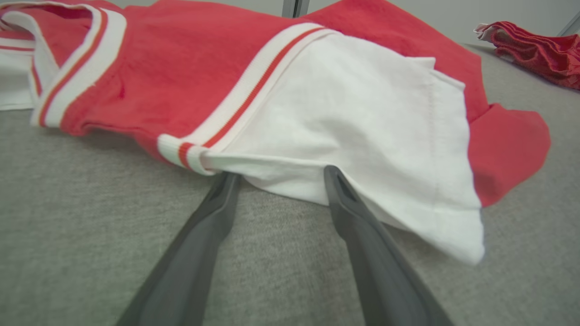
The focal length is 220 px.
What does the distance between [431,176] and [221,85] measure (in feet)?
0.388

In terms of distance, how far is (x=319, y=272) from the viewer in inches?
3.54

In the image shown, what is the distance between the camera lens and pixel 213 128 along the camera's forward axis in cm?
11.1

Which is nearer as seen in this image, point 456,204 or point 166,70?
point 456,204

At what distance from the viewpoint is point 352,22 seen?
17.9 cm

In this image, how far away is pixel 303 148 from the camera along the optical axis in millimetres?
109

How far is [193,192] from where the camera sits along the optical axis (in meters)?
0.100

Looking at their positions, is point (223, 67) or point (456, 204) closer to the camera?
point (456, 204)

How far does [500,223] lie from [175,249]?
16.3cm

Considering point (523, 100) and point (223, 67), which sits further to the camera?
point (523, 100)

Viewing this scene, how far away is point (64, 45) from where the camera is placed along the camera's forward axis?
0.397ft

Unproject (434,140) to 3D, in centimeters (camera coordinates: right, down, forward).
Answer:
(7.3, -0.9, 11.2)

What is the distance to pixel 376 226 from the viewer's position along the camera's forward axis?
0.071m

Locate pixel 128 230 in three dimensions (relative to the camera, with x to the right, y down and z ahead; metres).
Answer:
(-0.064, 0.029, 0.086)

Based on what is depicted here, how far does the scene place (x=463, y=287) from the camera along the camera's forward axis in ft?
0.317

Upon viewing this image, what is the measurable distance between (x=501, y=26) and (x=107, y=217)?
520 millimetres

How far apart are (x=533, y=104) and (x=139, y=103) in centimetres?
37.0
